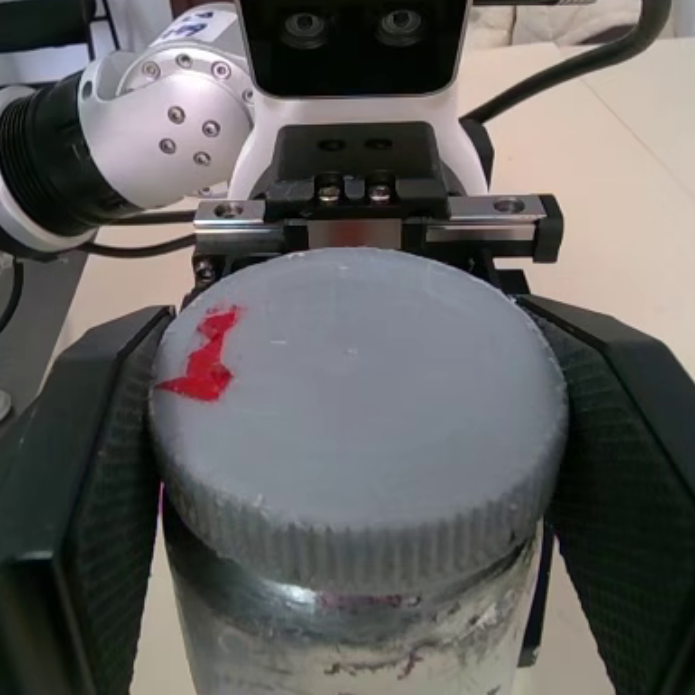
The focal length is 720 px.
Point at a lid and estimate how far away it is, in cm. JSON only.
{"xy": [354, 407], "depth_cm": 7.4}
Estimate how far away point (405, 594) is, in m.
0.067
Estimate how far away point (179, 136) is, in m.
0.231
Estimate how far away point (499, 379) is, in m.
0.077
